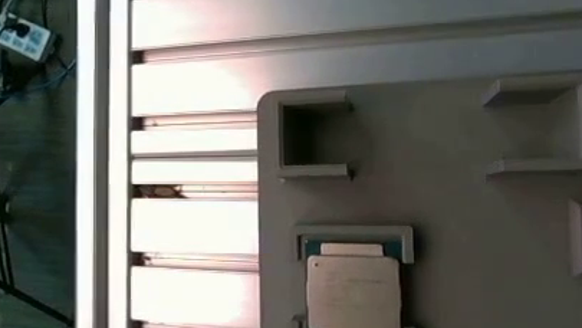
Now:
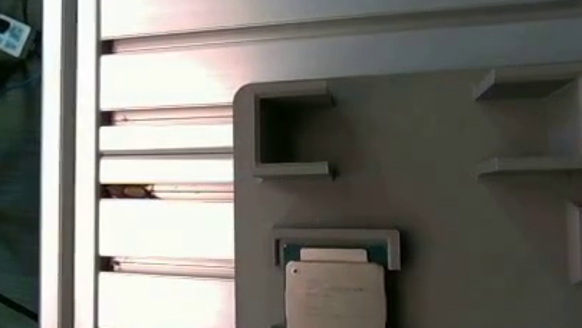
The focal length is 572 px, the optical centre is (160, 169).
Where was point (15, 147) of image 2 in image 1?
[35, 148]
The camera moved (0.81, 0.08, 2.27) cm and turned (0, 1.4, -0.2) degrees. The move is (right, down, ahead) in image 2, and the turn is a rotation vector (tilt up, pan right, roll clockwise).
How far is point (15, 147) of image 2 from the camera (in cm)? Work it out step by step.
Same point in image 1: (35, 148)
Lens distortion: small
Corrected for the turn = (35, 148) rotated by (0, -1.4, 0.2) degrees = (20, 147)
Shift in x = 20 − 15 = 5 px, too small to triangulate
Depth by eye ≈ 123.0 cm
